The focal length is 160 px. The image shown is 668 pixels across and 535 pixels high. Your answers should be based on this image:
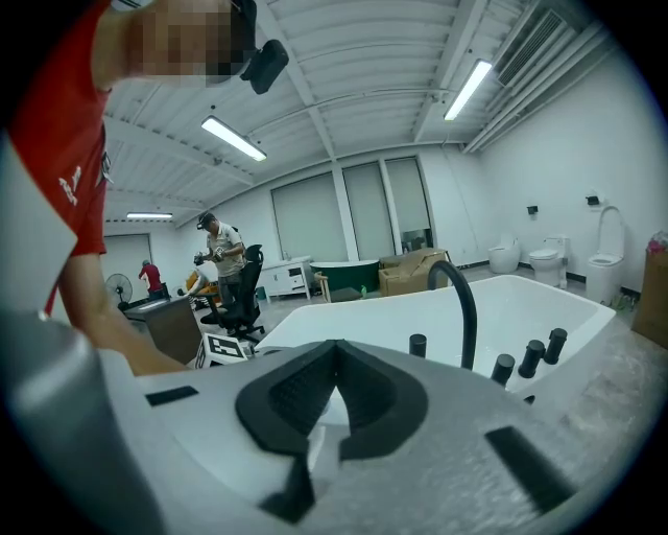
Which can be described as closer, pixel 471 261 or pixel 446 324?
pixel 446 324

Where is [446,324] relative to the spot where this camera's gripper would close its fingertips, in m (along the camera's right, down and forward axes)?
(0.501, 0.213, 0.482)

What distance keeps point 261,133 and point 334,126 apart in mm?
1221

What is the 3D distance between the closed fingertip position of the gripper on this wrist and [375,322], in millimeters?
706

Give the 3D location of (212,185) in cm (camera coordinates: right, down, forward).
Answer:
(-298.1, -192.6, 303.8)

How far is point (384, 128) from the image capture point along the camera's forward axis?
2320 mm

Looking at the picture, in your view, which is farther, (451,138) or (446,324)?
(451,138)

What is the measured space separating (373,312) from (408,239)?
2.881 meters

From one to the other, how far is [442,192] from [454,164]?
76.9 cm

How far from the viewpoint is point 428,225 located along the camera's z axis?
10.037 feet

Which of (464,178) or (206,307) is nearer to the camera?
(464,178)

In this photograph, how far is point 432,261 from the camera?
1.677 metres

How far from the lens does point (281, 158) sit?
2857 mm

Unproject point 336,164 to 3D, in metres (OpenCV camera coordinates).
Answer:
(0.042, -2.182, 3.110)

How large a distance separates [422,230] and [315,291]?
2.642m

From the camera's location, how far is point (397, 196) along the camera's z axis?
3.090 meters

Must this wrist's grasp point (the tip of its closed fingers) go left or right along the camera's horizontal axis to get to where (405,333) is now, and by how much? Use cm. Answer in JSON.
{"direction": "right", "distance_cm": 31.0}

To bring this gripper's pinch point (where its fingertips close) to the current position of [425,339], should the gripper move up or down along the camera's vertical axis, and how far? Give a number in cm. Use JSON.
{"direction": "down", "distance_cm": 7.5}

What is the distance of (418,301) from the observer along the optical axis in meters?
0.836

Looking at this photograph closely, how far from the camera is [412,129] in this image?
2.318 metres

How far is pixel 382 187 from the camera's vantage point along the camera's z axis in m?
3.127

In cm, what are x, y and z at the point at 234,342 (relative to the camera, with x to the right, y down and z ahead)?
(-17.3, 13.4, 22.9)

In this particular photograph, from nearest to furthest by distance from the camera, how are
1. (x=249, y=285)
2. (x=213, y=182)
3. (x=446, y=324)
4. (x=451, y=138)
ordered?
(x=446, y=324) < (x=249, y=285) < (x=451, y=138) < (x=213, y=182)

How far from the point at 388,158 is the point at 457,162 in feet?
5.064

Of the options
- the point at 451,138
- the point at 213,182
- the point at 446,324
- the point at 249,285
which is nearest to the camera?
the point at 446,324

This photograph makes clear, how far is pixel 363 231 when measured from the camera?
3322 mm

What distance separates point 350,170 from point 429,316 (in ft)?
11.224
